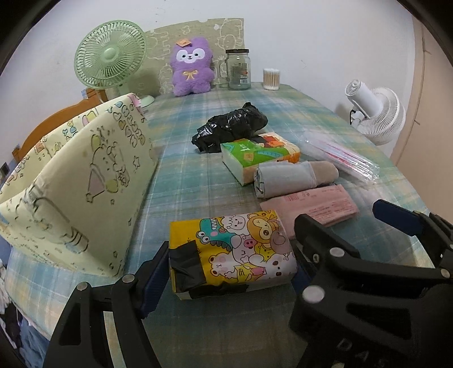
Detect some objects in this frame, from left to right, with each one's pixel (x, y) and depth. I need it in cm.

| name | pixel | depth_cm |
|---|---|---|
| purple plush toy | [190, 64] | 40.4 |
| glass jar | [237, 61] | 40.1 |
| black plastic bag | [243, 122] | 19.5 |
| cotton swab container | [271, 76] | 43.9 |
| rolled white cloth | [272, 179] | 14.6 |
| clear plastic package | [318, 147] | 17.3 |
| pink tissue pack | [329, 205] | 13.5 |

